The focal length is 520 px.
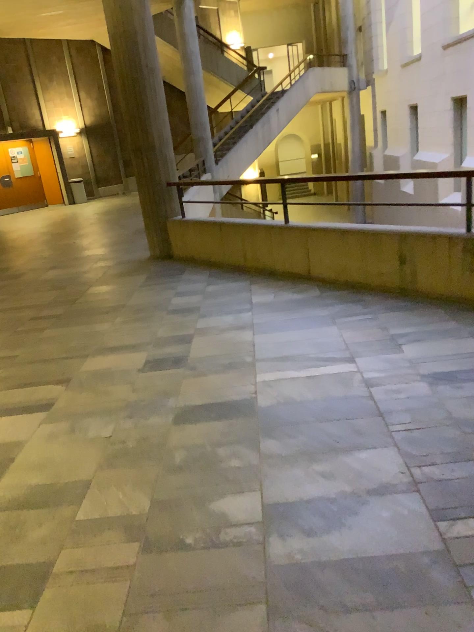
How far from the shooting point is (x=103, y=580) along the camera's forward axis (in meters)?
1.77

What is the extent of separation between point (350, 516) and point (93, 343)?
2638 mm

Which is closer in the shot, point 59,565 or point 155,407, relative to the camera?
point 59,565

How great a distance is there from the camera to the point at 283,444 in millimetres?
2410

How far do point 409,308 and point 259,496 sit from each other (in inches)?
90.0

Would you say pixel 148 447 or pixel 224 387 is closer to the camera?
pixel 148 447

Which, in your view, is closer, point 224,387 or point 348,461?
point 348,461

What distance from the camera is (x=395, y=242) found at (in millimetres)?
4152

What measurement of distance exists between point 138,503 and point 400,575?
1.04 metres

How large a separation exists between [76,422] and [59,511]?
2.45 ft

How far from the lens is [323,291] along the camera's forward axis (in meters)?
4.62

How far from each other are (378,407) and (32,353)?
105 inches

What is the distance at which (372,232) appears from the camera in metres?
4.33

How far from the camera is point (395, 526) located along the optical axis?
1.85 m

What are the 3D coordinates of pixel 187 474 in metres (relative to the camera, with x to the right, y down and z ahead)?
(-0.21, 0.72, 2.29)

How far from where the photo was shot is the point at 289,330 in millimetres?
3732

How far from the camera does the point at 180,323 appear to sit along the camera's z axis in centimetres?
418

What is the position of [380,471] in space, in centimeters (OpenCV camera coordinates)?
(59, 66, 214)

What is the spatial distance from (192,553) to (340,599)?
536mm

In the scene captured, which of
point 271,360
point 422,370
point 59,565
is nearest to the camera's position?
point 59,565

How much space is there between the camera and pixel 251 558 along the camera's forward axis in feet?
5.84

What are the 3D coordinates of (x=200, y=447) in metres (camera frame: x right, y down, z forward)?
(-0.17, 0.65, 2.48)

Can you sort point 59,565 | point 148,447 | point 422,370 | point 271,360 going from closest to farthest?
point 59,565 < point 148,447 < point 422,370 < point 271,360
